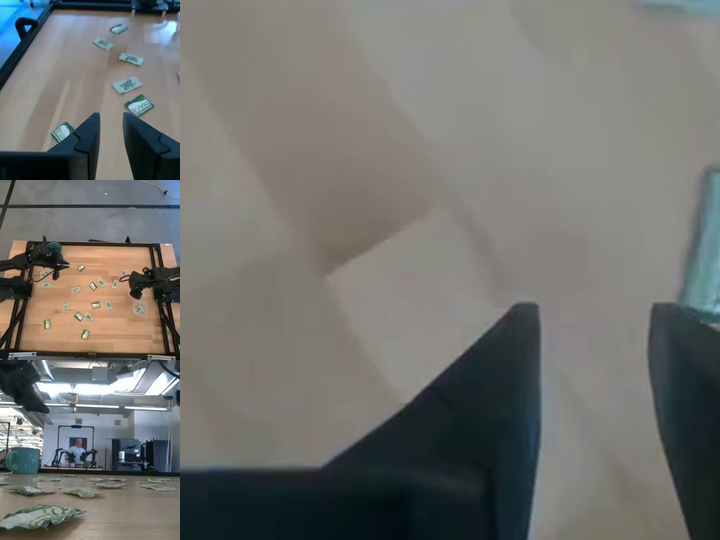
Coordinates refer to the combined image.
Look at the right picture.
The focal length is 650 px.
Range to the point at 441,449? That's 2.4 in.
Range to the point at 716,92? That's 7.8 in.
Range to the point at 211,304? That's 7.9 in.
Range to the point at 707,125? That's 7.8 in.
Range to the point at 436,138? That's 7.8 in.
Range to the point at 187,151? That's 7.7 in.
